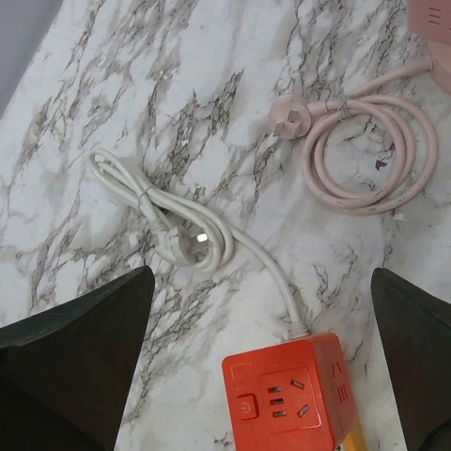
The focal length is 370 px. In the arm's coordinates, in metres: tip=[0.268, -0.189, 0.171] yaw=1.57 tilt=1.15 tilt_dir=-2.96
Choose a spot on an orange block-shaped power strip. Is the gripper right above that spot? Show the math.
Orange block-shaped power strip: at (290, 398)
Where the gripper would land: (344, 296)
Error right in the image ≈ -0.013 m
Error up in the image ≈ -0.059 m
Image right, in the arm's axes = (cos(yaw), sin(yaw)) = (cos(1.57), sin(1.57)) = (0.001, 1.000)
Image up, in the arm's axes = (-sin(yaw), cos(yaw)) = (-1.000, 0.001)
Move = error right · image right + error up · image up = -0.013 · (0.001, 1.000) + (-0.059) · (-1.000, 0.001) = (0.059, -0.013) m
Goal = tip + move = (0.268, -0.189) + (0.059, -0.013) = (0.327, -0.202) m
Length of the move = √(0.059² + (-0.013)²) = 0.060 m
Lined up (within 0.02 m)? 0.060 ≥ 0.02, so no
